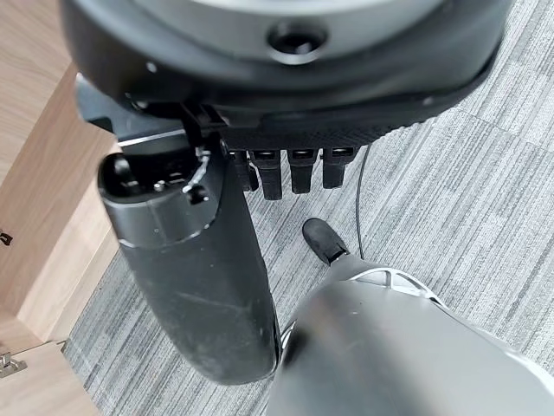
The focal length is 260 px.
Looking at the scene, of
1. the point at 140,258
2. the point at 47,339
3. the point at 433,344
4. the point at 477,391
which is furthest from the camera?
the point at 47,339

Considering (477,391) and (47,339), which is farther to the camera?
(47,339)

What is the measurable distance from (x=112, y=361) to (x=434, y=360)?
0.771 metres

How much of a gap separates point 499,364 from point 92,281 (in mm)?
761

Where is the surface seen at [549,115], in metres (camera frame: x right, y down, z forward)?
(0.577, -0.212, 0.538)

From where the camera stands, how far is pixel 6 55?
1.669ft

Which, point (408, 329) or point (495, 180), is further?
point (495, 180)

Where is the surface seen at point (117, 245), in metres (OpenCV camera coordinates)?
(-0.392, 0.072, 0.650)

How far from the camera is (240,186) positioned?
0.073m

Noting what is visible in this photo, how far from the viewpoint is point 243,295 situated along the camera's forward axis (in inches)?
3.13

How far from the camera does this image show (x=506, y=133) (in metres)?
0.548

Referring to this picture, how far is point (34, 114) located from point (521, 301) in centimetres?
115.0

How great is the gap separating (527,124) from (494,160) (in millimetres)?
104

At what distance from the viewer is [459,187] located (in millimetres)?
554

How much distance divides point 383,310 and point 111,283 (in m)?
0.708

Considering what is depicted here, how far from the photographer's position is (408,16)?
0.121ft

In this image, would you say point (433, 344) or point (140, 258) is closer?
point (140, 258)

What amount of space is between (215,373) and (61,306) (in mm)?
700

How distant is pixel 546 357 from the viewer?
1.651ft

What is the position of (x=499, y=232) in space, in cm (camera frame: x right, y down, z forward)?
(46.2, 3.3, 53.5)

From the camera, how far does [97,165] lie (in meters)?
0.604

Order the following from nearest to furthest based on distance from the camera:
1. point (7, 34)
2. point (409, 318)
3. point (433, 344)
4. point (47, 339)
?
point (433, 344) → point (409, 318) → point (7, 34) → point (47, 339)

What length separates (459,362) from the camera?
0.100m
